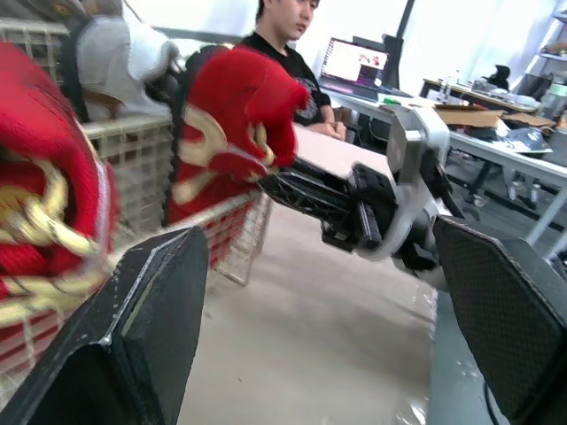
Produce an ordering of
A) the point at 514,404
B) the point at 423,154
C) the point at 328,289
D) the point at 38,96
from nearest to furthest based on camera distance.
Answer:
the point at 514,404, the point at 38,96, the point at 423,154, the point at 328,289

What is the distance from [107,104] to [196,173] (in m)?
0.077

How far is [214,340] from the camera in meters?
0.256

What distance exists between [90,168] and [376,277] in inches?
11.62

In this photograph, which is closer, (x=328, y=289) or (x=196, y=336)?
(x=196, y=336)

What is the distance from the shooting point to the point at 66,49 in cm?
21.8

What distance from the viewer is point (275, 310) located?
0.295 metres

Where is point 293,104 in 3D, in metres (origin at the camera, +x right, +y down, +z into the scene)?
(0.004, -0.067, 0.221)

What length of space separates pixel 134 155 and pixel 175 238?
0.213 metres

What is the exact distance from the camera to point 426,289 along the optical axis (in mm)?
362

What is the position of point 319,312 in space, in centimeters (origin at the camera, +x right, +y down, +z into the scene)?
(2.8, 8.7, 30.4)

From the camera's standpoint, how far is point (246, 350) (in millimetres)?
255

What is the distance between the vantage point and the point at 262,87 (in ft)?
0.695

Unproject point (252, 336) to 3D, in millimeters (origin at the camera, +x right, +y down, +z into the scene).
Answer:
(-26, 95, 267)

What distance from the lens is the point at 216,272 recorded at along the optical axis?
0.319 m

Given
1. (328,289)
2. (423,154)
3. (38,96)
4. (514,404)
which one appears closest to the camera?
(514,404)

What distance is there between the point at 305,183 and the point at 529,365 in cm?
19.0

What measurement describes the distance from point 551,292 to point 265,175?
0.190 meters

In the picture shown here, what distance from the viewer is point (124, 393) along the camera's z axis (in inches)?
2.32

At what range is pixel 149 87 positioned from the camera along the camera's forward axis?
23.6 cm

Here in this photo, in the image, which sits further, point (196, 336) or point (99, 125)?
point (99, 125)

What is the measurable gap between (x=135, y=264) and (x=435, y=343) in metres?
0.298

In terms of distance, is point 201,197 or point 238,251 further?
point 238,251
